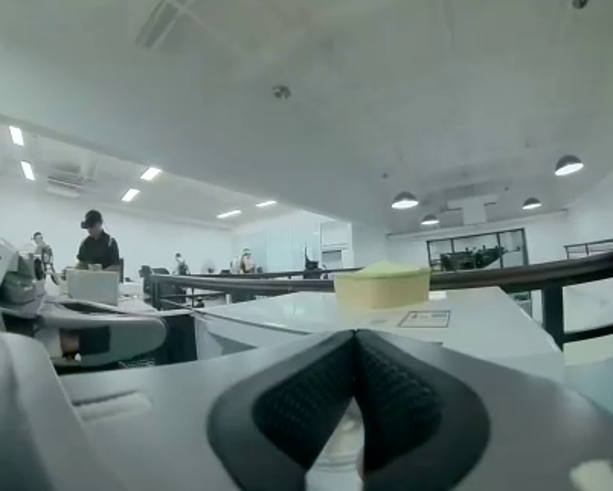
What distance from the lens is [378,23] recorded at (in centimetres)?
194.1

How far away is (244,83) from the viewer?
3.10 m

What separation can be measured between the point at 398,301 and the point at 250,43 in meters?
3.54

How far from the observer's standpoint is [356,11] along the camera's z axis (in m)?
1.84

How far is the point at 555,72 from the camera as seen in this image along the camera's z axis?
1.58 metres

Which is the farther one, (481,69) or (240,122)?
(240,122)

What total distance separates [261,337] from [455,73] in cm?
393.2

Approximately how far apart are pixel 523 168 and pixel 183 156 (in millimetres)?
7242

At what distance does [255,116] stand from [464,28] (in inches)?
131.90

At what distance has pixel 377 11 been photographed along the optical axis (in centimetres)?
178.9

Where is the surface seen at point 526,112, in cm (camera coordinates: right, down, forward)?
(378.3, -233.1, 247.8)

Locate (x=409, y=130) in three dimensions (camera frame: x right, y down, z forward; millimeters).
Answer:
(1860, -2157, 3677)

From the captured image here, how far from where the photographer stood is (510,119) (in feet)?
9.09

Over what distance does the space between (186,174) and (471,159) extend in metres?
5.66

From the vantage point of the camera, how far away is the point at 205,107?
3.07 meters

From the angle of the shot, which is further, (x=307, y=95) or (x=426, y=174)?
(x=426, y=174)

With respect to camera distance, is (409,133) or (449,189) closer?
(409,133)

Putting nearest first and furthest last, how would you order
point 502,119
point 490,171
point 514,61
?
point 514,61
point 502,119
point 490,171

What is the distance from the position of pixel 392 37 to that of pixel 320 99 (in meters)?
1.50

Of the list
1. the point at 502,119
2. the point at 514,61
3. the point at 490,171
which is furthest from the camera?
the point at 490,171

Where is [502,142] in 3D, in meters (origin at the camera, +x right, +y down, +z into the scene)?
(3.964, -2.098, 3.368)

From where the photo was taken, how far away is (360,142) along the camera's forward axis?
423.2cm

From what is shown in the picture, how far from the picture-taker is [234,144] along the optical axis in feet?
11.73
